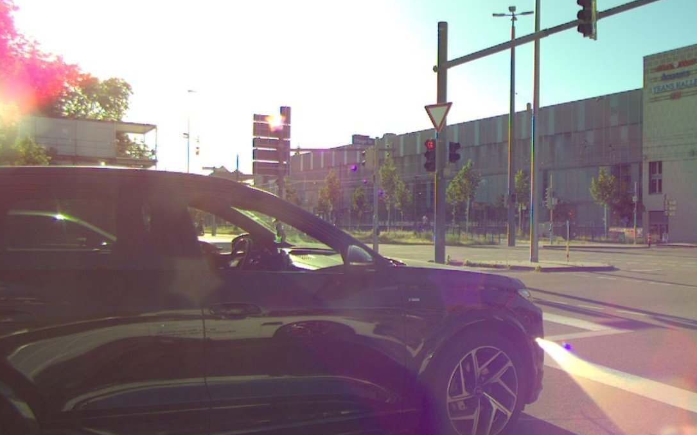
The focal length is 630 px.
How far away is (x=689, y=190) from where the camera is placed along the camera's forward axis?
6558 cm

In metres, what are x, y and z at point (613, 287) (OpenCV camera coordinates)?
(5.26, 1.33, 12.09)

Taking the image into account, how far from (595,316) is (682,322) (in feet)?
3.77

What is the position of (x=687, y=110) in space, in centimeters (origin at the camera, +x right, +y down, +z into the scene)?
(3709, -1134, 6593)

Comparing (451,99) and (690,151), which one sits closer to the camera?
(451,99)

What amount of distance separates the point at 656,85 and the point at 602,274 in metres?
63.4

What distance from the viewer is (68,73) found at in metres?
69.7

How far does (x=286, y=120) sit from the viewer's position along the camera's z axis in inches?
1333

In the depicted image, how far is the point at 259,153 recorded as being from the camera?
33.4 m

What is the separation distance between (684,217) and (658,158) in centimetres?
714

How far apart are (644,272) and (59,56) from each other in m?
64.9

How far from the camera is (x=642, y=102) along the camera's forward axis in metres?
70.7

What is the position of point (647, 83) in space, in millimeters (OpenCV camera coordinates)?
(34612, -14936, 70243)

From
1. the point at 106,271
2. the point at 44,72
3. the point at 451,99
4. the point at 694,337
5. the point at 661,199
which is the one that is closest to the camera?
the point at 106,271

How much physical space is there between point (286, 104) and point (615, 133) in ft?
177

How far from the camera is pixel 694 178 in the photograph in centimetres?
6513

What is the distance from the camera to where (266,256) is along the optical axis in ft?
16.1

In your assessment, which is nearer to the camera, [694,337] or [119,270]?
[119,270]

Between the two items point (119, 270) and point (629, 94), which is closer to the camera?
point (119, 270)

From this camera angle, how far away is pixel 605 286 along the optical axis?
1220cm

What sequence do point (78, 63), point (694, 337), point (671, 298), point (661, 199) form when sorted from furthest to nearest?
point (78, 63), point (661, 199), point (671, 298), point (694, 337)

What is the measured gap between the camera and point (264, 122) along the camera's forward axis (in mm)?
33454

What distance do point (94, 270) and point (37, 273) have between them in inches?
10.4
